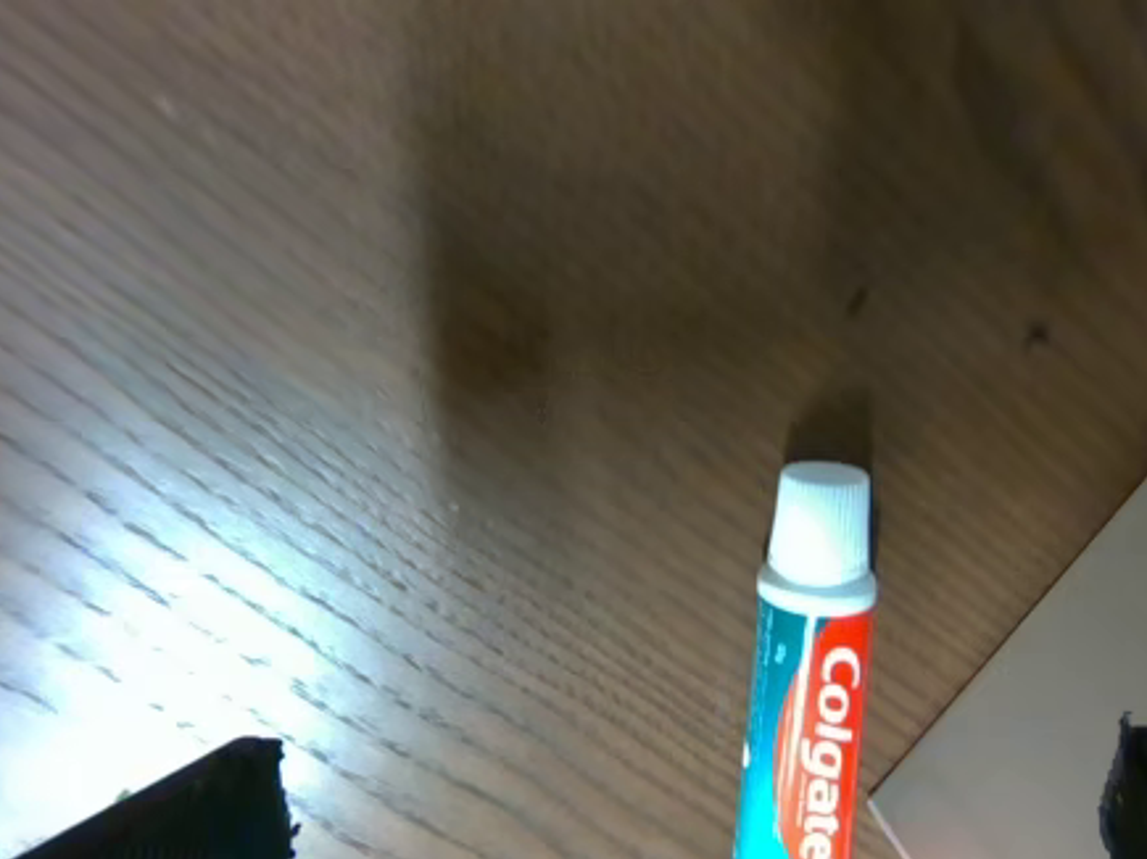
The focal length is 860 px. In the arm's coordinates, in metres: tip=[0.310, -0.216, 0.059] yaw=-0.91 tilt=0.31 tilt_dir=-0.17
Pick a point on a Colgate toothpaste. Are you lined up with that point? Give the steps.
Colgate toothpaste: pixel (792, 815)
Spot straight below the gripper: (588, 568)
Error right in the image ≈ 0.035 m
Error up in the image ≈ -0.044 m
Image right, in the arm's axes = (cos(yaw), sin(yaw)) = (cos(-0.91), sin(-0.91)) = (0.614, -0.790)
Image up, in the arm's axes = (-sin(yaw), cos(yaw)) = (0.790, 0.614)
Move = error right · image right + error up · image up = 0.035 · (0.614, -0.790) + (-0.044) · (0.790, 0.614) = (-0.013, -0.055) m
Target = tip + move = (0.310, -0.216) + (-0.013, -0.055) = (0.297, -0.271) m
Distance to move = √((-0.013)² + (-0.055)²) = 0.057 m
Lined up (within 0.02 m)? 0.057 ≥ 0.02, so no
